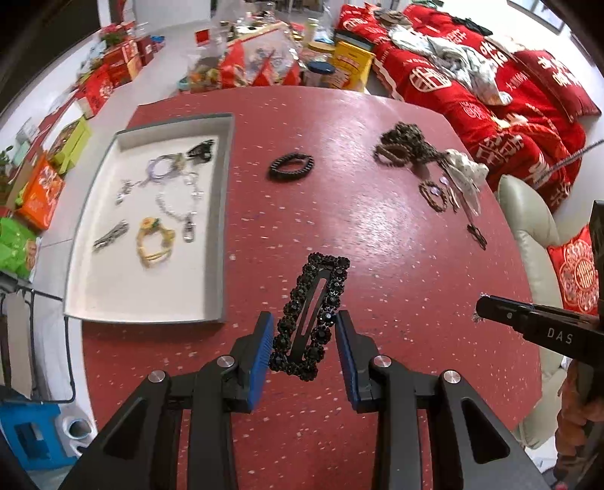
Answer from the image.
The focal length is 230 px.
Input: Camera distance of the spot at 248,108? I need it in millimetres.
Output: About 345 mm from the camera.
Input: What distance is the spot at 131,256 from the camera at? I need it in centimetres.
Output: That's 22.0 cm.
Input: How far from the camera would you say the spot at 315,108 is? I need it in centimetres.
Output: About 36.9 cm.
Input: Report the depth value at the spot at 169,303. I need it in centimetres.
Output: Somewhere near 21.3 cm.
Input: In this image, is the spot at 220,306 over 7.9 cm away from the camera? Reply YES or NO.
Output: YES
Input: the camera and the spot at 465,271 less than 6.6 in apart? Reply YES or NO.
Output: NO
